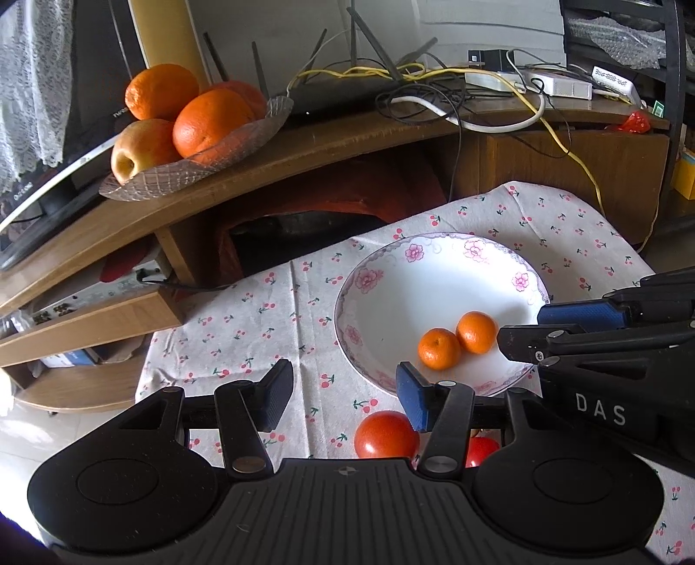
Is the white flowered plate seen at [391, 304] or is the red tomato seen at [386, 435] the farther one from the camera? Farther: the white flowered plate
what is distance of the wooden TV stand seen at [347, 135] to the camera 310mm, roughly.
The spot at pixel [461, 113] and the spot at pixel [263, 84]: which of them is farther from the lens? The spot at pixel [263, 84] is the farther one.
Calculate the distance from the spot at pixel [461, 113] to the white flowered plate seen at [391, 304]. Around 235mm.
